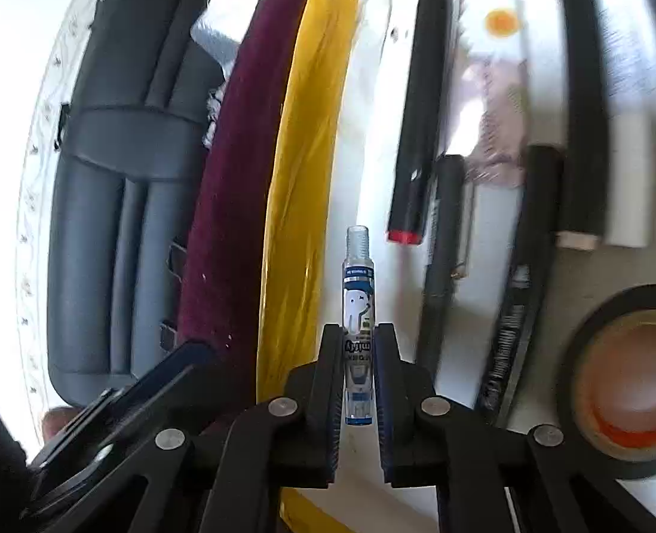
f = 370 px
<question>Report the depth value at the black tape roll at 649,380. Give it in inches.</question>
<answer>about 2.9 in</answer>
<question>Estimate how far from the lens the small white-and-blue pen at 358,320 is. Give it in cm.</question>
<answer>about 12.2 cm</answer>
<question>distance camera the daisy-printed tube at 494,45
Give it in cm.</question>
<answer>about 10.6 cm</answer>
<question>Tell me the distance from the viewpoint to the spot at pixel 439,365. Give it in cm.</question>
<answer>about 13.2 cm</answer>
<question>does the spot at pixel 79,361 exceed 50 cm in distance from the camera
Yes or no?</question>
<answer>yes</answer>
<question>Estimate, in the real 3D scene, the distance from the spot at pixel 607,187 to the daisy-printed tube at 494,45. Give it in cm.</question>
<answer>about 6.6 cm</answer>
